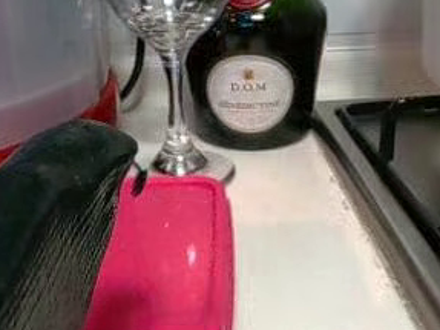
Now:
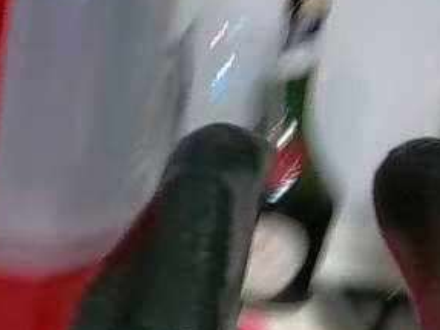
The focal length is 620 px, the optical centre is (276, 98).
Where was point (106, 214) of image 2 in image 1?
[55, 72]
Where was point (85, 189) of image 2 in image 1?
[20, 49]
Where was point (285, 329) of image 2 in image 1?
[286, 161]
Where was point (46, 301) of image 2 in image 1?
hidden
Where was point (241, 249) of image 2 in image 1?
on the gripper
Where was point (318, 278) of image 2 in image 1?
[316, 104]
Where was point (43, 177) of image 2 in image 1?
out of view
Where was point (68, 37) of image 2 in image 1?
out of view
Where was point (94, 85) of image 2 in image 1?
out of view
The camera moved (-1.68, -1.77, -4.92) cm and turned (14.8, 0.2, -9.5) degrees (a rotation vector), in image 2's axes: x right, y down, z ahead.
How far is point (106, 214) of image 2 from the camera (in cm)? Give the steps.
Match in image 1: (55, 72)
Lens distortion: small
Without the rotation = (55, 72) rotated by (-14.8, -0.2, 9.5) degrees = (43, 196)
Shift in x = 43 − 106 = -63 px
Pixels from centre = 43 − 276 = -233 px
Depth = (focal length × move right − pixels from centre × move ahead) / shift = (620 × (-1.68) − (-233) × (-4.92)) / (-63) = (-1041.6 − 1146.36) / (-63) = -2187.96 / (-63) = 34.7 cm
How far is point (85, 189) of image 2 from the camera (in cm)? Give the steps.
Match in image 1: (20, 49)
Lens distortion: small
Without the rotation = (20, 49) rotated by (-14.8, -0.2, 9.5) degrees = (15, 167)
Shift in x = 15 − 85 = -70 px
Pixels from centre = 15 − 276 = -261 px
Depth = (focal length × move right − pixels from centre × move ahead) / shift = (620 × (-1.68) − (-261) × (-4.92)) / (-70) = (-1041.6 − 1284.12) / (-70) = -2325.72 / (-70) = 33.2 cm
